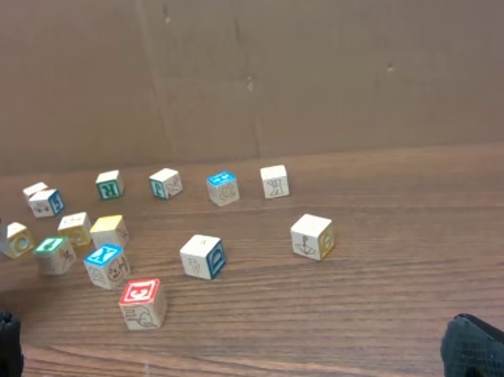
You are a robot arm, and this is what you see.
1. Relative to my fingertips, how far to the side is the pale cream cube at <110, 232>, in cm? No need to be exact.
15 left
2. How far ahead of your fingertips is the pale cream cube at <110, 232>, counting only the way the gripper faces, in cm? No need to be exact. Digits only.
33
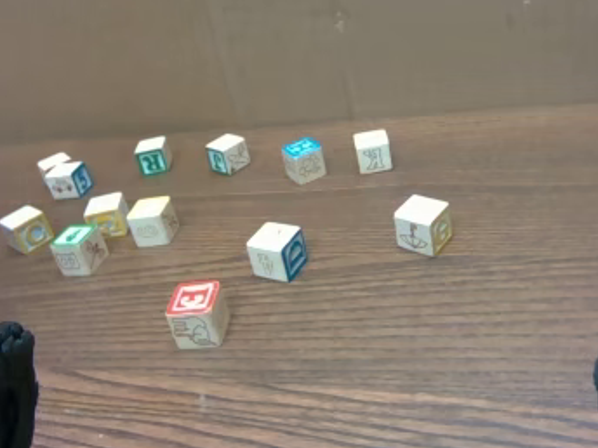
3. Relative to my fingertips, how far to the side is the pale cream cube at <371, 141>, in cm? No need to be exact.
4 right
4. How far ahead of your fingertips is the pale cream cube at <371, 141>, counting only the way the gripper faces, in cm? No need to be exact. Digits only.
40
